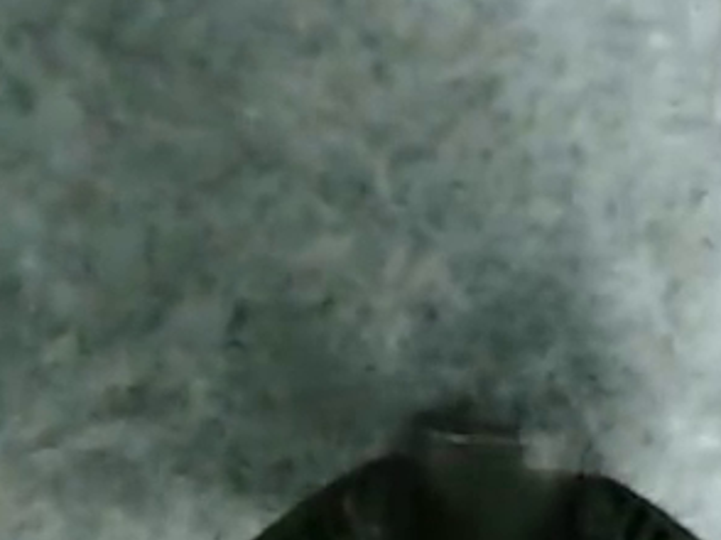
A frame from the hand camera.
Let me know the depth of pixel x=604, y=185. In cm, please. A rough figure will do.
~11 centimetres
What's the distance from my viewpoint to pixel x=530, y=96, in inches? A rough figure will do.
~4 inches
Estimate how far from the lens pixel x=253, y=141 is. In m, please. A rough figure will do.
~0.12 metres
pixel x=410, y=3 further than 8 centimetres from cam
yes
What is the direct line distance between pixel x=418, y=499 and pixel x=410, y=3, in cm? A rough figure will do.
~5 centimetres
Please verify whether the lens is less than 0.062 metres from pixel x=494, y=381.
no
